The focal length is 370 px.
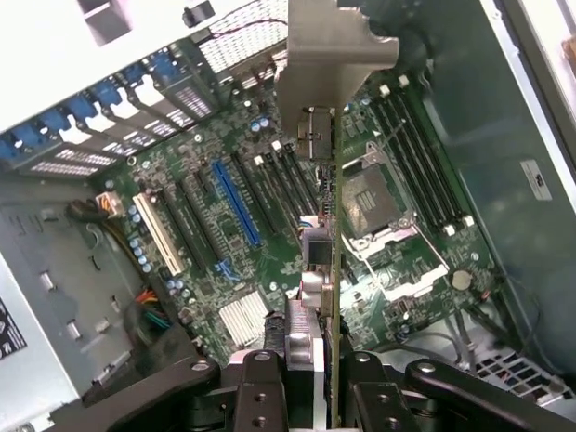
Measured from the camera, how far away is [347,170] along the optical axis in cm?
35.9

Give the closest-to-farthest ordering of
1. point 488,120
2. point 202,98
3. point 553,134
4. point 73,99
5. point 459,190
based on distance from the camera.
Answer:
point 553,134 → point 73,99 → point 488,120 → point 202,98 → point 459,190

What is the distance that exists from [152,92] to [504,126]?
0.245 meters

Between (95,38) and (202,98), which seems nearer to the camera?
(202,98)

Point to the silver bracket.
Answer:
(330, 43)

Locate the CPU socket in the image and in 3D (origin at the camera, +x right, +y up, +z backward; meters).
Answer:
(376, 191), at (0.087, 0.024, -0.360)

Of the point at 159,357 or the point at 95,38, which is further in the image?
the point at 95,38

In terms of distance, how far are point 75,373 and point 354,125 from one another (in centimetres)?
30.4

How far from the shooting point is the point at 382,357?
14.77 inches

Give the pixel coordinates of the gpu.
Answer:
[332, 242]

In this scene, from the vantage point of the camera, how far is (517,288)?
352 mm

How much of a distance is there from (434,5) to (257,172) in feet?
0.657

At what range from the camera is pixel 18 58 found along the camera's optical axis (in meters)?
0.372

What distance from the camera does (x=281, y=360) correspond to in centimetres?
10.9

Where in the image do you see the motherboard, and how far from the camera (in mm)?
[214,269], 367 mm

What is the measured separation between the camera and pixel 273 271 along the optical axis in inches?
14.43

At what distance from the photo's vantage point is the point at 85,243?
1.020ft

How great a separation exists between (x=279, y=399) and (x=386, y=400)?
0.081 ft

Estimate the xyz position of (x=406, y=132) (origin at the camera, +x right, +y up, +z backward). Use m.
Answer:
(0.116, 0.082, -0.358)

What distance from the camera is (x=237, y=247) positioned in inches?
14.38

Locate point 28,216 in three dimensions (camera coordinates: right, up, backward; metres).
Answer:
(-0.186, 0.000, -0.259)
